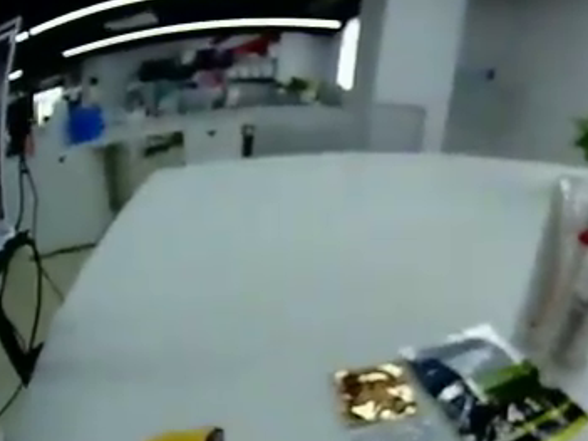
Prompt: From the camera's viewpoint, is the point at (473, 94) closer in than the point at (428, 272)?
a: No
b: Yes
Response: a

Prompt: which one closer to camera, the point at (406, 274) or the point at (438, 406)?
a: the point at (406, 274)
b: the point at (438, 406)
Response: b

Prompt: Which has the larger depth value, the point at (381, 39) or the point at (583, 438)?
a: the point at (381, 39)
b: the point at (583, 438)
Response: a

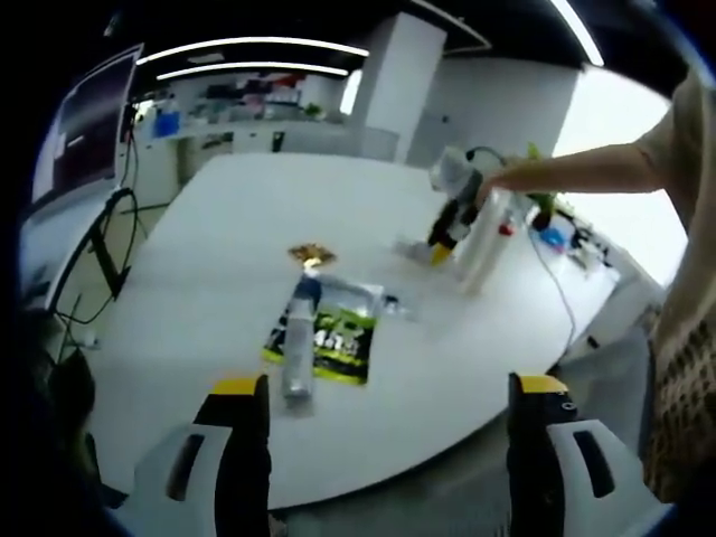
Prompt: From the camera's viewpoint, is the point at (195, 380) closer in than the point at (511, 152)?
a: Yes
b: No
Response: a

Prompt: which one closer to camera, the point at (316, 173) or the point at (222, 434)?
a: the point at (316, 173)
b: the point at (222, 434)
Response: b

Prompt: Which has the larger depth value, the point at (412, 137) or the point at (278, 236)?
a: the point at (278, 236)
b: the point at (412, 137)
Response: b

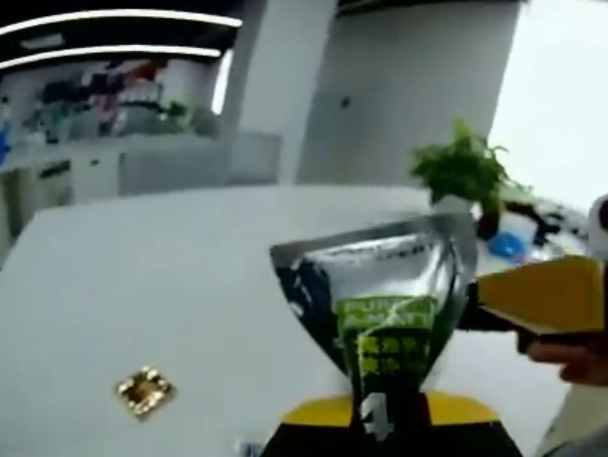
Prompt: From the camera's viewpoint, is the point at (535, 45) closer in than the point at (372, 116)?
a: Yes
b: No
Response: a

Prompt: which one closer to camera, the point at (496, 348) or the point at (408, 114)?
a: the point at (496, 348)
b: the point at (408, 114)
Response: a

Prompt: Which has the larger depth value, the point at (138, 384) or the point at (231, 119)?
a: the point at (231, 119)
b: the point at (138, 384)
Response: a

